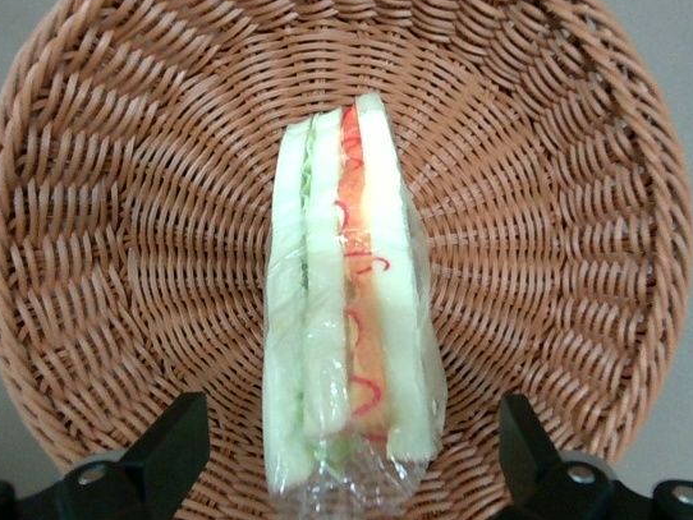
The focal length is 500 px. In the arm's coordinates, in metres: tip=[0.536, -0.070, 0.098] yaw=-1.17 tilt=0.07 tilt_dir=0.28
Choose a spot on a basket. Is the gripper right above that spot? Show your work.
Basket: at (151, 96)
Going straight down, the gripper lands at: (358, 401)
Offset right in the picture ≈ -0.098 m
Offset up in the picture ≈ 0.115 m
Picture right, in the arm's axes = (cos(yaw), sin(yaw)) = (cos(-1.17), sin(-1.17)) = (0.390, -0.921)
Picture up, in the arm's axes = (-sin(yaw), cos(yaw)) = (0.921, 0.390)
Move = offset right × picture right + offset up × picture up = -0.098 × (0.390, -0.921) + 0.115 × (0.921, 0.390) = (0.068, 0.135) m
New position = tip + move = (0.536, -0.070) + (0.068, 0.135) = (0.604, 0.065) m
Distance to move = √(0.068² + 0.135²) = 0.151 m
Lined up (within 0.02 m)? 0.151 ≥ 0.02, so no
